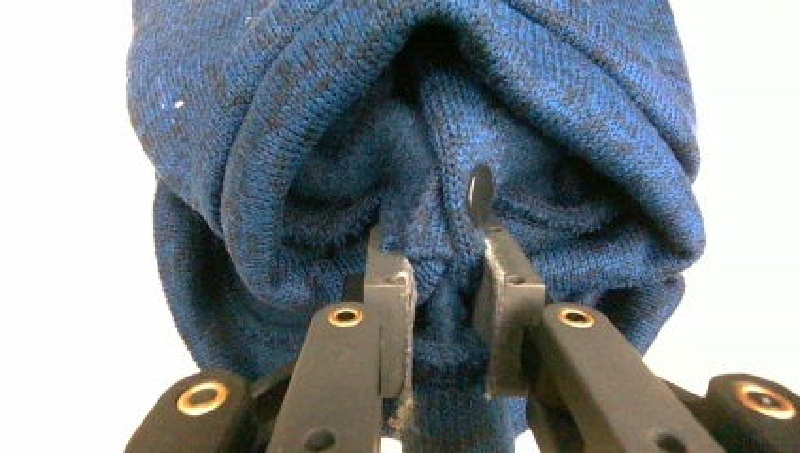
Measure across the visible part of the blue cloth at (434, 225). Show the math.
Real span ≈ 12.7 cm
Endpoints: (155, 225), (700, 225)
Span in the image = 700 − 155 = 545 px
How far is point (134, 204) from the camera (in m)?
0.18
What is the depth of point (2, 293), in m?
0.16
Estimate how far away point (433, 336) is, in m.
0.09
